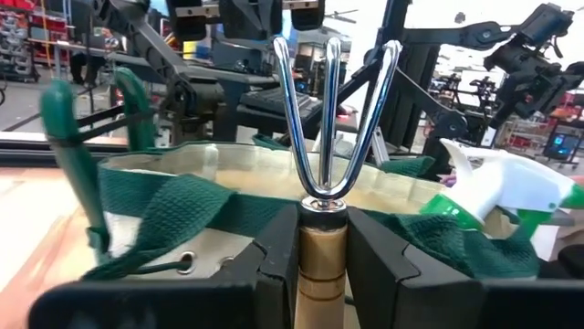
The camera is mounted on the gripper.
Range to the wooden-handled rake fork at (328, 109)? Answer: It's about 0.094 m away.
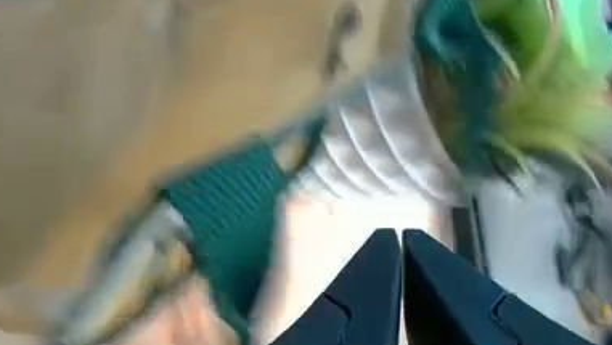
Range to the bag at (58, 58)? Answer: It's about 0.231 m away.
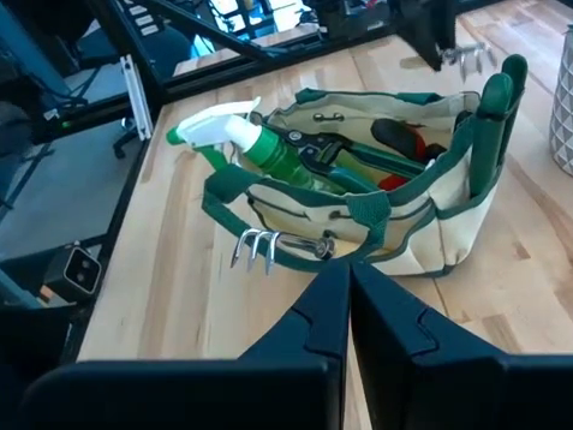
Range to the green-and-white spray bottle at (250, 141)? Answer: It's about 0.318 m away.
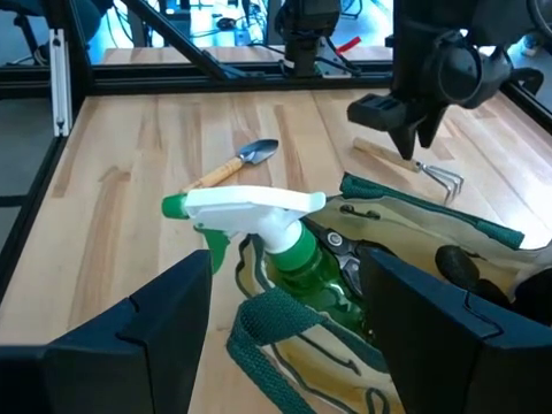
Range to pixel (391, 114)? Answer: It's about 0.380 m away.
